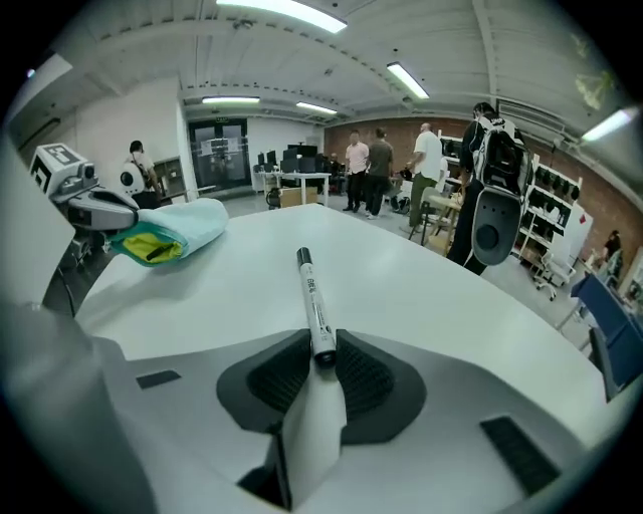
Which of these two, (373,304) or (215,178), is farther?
(215,178)

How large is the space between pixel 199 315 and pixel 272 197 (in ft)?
10.37

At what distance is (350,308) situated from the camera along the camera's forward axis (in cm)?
13.9

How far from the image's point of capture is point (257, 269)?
0.617ft

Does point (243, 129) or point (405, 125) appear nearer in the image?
point (405, 125)

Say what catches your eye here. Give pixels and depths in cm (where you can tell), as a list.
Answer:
- pouch (171, 231)
- pen (313, 297): 14.0 cm

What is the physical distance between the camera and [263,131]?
13.403 feet

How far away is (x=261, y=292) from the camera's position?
0.15 meters

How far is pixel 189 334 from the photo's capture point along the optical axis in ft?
0.34

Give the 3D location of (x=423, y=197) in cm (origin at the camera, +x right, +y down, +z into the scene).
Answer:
(129.0, -75.6, 165.0)

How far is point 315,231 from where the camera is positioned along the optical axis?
0.29 m

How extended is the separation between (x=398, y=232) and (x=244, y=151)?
5302 millimetres

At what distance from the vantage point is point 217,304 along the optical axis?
0.443 feet

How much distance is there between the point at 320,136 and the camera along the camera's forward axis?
502.3cm

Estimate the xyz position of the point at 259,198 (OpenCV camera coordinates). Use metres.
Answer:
(-1.906, -1.800, 4.321)

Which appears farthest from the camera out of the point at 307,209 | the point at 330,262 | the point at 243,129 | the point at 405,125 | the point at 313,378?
the point at 243,129

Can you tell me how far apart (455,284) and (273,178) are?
15.576ft

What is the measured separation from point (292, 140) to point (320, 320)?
6.35 m
